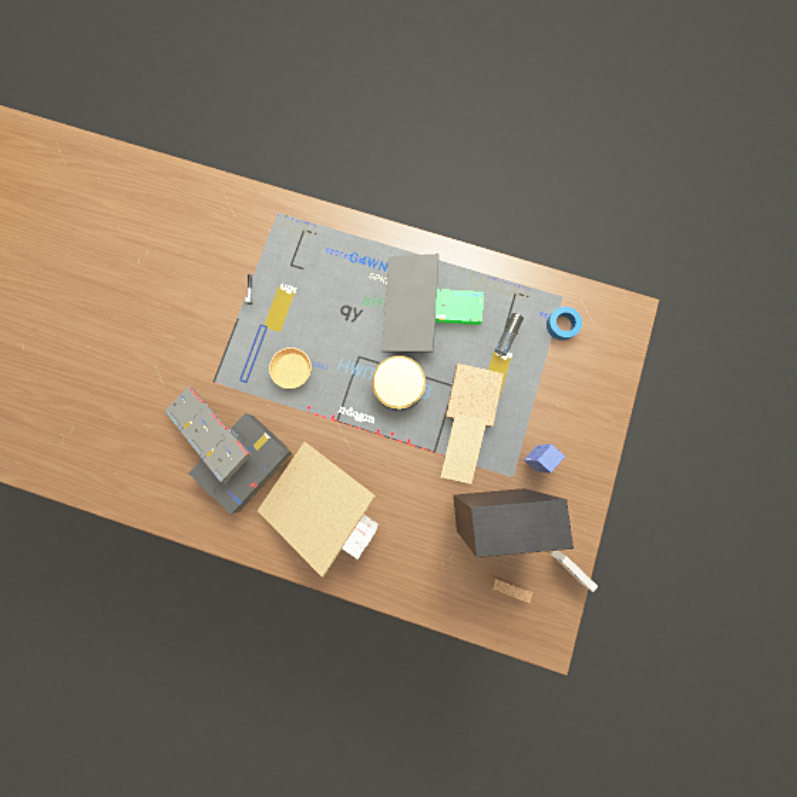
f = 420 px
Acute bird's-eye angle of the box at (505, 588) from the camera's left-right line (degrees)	21
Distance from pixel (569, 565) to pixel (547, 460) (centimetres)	15.6
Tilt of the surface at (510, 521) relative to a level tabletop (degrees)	0
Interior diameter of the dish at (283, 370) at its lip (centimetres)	6.5
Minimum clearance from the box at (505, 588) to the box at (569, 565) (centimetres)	6.1
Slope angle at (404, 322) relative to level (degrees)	15
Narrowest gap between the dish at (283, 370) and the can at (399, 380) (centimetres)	10.2
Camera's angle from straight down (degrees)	8
